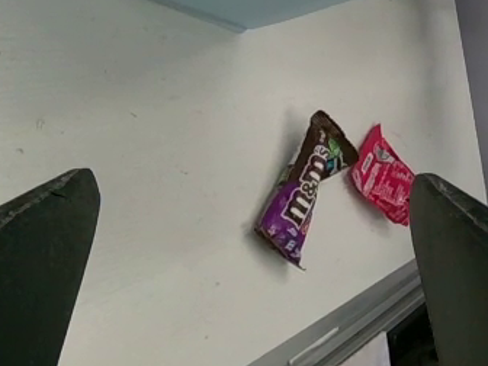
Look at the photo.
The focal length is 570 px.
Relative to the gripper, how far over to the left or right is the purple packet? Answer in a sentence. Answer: That's 0.035m to the right.
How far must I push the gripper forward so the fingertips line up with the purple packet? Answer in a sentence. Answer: I'd say 0.170m.
